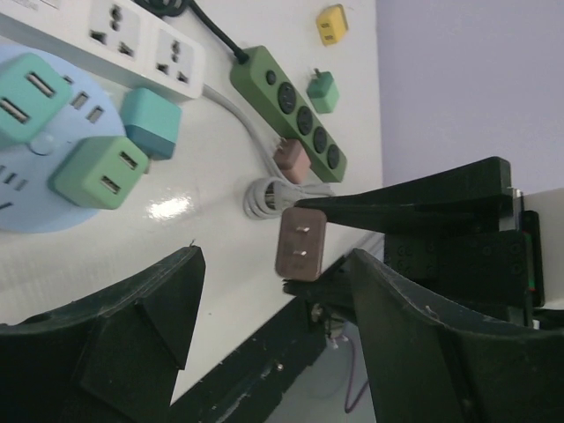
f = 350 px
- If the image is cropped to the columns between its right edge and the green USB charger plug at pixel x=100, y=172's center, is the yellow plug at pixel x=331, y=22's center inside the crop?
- yes
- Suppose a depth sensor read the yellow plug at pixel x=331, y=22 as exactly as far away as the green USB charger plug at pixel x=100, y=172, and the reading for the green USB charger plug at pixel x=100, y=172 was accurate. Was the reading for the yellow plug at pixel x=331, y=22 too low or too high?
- too low
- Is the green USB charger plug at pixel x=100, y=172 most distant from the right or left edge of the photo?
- right
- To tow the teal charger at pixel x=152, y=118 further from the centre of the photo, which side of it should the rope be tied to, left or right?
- left
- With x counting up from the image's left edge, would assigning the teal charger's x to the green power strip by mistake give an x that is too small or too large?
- too small
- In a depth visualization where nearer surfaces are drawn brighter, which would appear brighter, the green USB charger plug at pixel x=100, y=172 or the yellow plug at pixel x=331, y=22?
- the green USB charger plug
